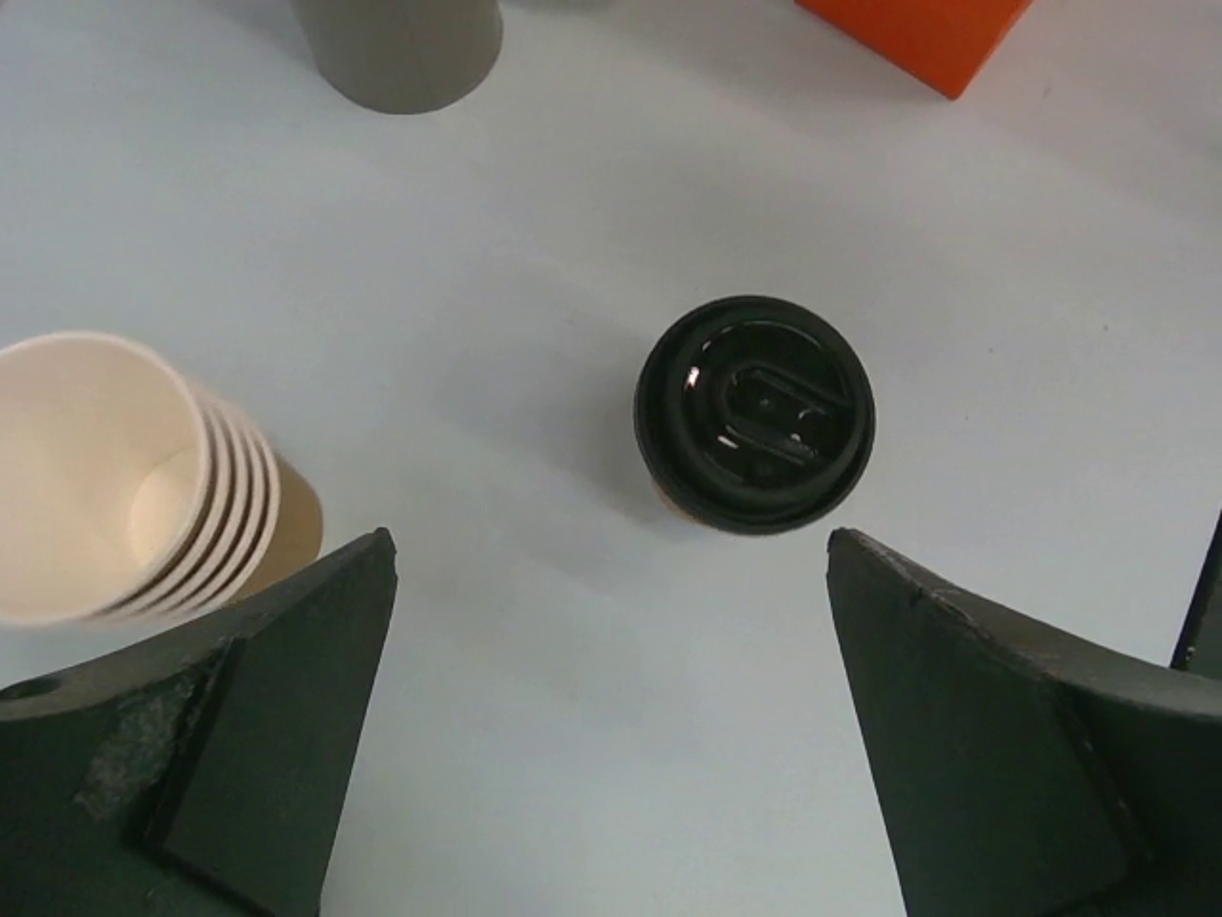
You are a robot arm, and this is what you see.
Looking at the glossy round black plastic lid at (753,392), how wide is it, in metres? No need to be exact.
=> 0.08m
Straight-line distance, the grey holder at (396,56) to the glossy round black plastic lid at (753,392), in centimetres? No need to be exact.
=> 25cm
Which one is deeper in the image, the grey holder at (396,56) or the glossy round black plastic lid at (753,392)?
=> the grey holder
